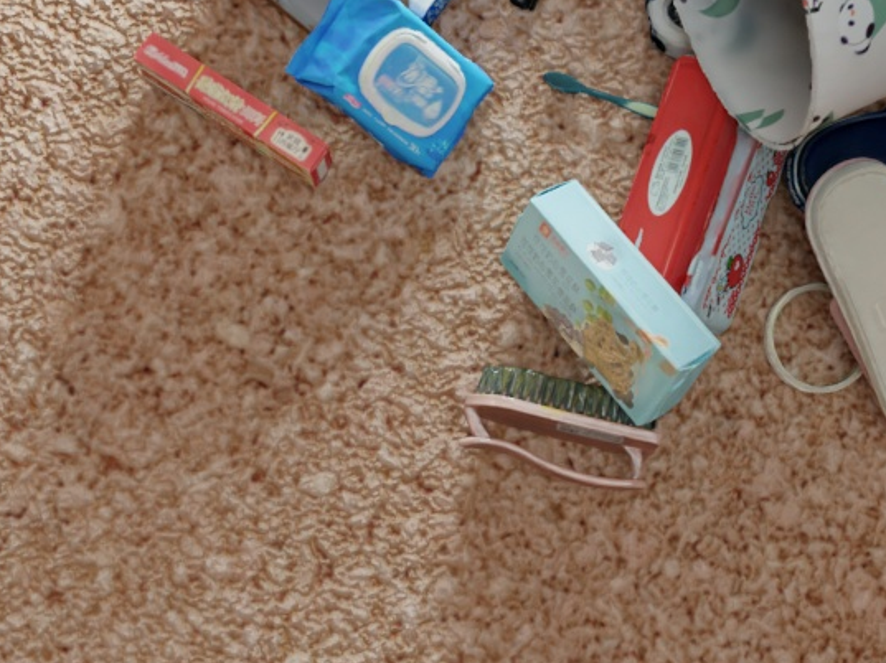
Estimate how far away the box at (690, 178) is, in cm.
117.4
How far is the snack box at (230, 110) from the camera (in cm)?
111.9
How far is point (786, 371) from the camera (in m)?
1.182
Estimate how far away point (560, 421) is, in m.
1.087
